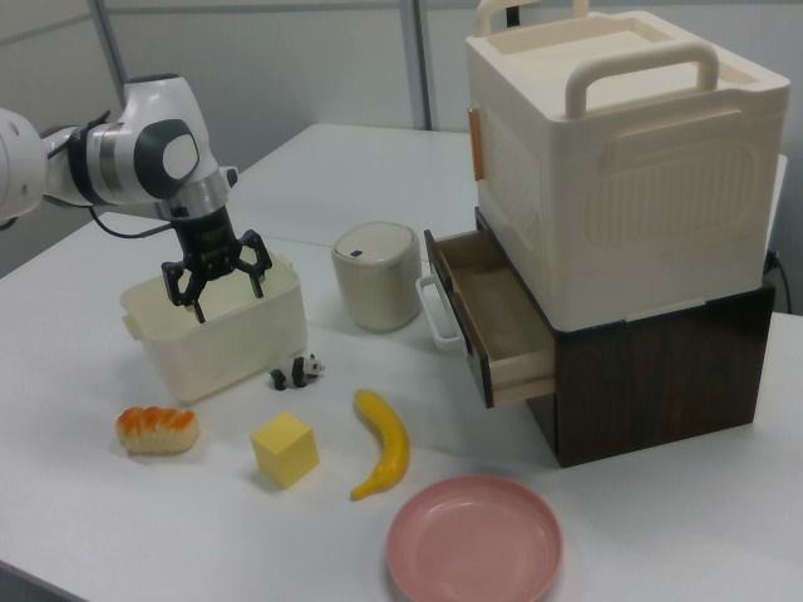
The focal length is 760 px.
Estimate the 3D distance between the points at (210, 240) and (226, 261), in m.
0.05
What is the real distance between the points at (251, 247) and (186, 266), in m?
0.10
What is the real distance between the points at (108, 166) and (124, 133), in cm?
4.2
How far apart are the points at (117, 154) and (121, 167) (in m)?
0.01
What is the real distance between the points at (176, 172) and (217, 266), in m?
0.20
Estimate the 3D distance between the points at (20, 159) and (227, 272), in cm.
43.9
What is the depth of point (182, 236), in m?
1.03
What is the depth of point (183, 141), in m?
0.92
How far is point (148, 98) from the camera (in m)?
0.91
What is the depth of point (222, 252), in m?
1.08
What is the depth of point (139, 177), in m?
0.87
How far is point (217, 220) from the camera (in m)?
1.03
